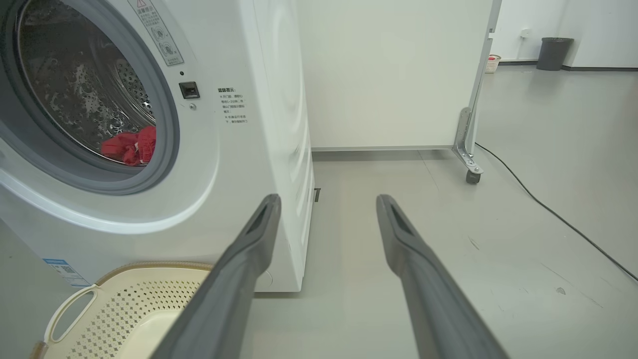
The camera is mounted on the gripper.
[request] What distance separates point (57, 241) from the camera?
[reply] 462 mm
[request] Looking at this photo, what's the depth of point (262, 344)?
[reply] 478 mm
[request] Depth reading at point (221, 149)?
[reply] 334 mm
[request] Please verify whether the lens is less than 3000 mm from point (516, 96).
[reply] Yes
[request] Depth reading at point (447, 219)?
[reply] 728 mm
[request] In this picture, how far from the camera is point (247, 57)?
[reply] 273 mm
[request] Tell me the distance from the camera to point (126, 184).
[reply] 392 mm
